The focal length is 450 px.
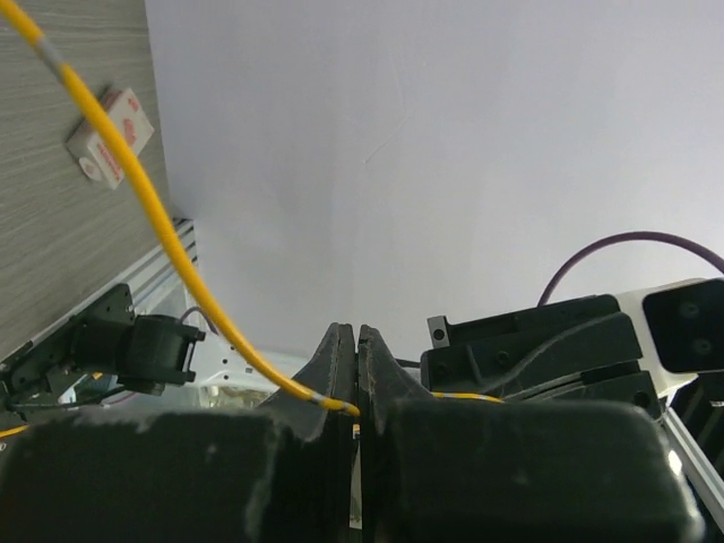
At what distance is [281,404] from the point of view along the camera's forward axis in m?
0.078

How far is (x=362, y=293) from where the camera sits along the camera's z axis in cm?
81.3

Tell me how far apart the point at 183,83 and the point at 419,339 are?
590 mm

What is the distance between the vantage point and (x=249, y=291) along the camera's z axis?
841mm

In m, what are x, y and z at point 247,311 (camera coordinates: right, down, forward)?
(-0.225, 0.073, 0.863)

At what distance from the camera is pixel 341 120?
67.7cm

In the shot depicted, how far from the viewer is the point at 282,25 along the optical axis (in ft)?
2.048

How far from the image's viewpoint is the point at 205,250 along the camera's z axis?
812 millimetres

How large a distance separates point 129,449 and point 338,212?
724mm

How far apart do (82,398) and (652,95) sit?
86.5 cm

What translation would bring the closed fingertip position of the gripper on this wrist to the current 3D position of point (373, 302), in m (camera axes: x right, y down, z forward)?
(0.023, 0.034, 0.670)

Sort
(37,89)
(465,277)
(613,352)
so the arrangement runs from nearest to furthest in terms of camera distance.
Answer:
(613,352), (37,89), (465,277)

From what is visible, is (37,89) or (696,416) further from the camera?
(696,416)

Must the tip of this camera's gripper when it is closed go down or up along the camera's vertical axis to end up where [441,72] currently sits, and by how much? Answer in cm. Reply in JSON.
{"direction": "up", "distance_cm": 30.6}

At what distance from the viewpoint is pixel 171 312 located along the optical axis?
2.476 ft

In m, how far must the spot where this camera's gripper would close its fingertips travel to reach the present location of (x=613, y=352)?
0.132

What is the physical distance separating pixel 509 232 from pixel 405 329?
261mm

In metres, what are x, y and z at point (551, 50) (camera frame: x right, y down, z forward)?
(0.259, -0.307, 0.604)

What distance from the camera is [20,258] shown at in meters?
0.438

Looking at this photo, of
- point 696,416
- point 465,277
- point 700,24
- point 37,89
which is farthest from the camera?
point 696,416

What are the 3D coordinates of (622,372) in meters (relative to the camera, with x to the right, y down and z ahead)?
(0.119, 0.045, 0.202)

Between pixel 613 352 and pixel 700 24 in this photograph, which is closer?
pixel 613 352

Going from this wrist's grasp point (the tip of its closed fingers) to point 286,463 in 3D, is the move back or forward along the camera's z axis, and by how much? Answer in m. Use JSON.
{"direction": "back", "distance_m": 0.113}

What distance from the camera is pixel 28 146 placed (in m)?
0.432

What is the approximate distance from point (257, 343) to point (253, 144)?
397 millimetres

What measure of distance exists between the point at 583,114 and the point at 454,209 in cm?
22.8
